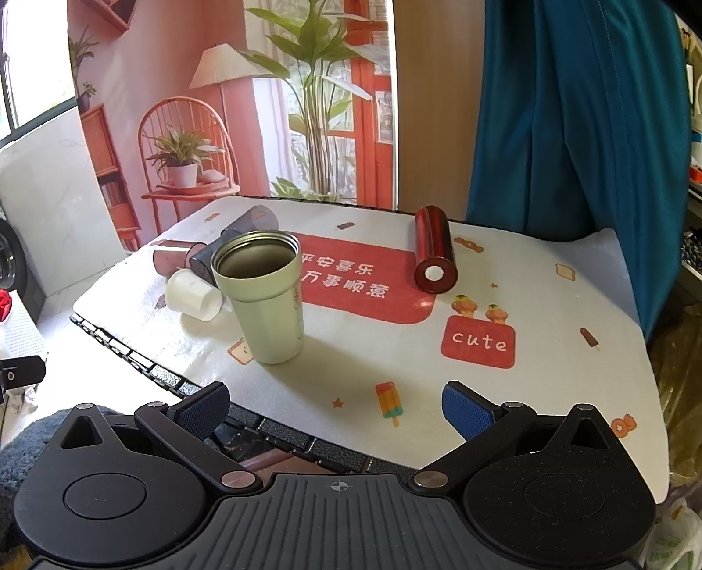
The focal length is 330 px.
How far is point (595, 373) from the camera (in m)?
0.314
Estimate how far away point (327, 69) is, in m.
0.683
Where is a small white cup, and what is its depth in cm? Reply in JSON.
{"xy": [191, 295], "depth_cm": 41.4}
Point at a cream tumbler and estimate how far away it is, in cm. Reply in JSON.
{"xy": [254, 256], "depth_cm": 34.4}
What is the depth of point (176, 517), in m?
0.043
